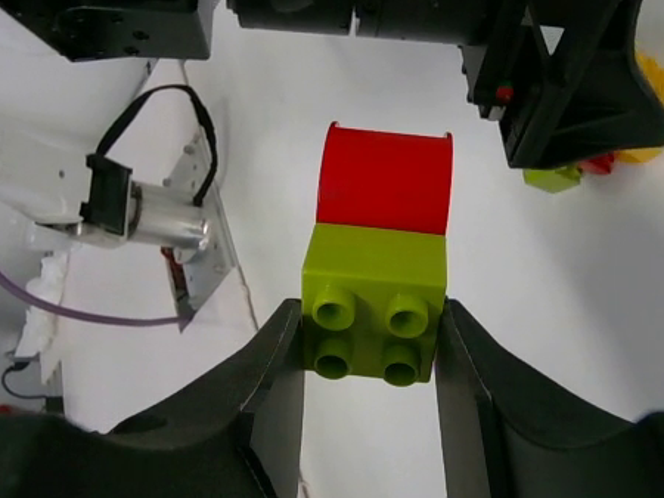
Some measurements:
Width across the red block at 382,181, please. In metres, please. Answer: 0.031 m, roughly.
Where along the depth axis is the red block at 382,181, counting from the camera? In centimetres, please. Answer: The depth is 13.9 cm.
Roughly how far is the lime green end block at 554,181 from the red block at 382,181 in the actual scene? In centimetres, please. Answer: Estimated: 22.0 cm.
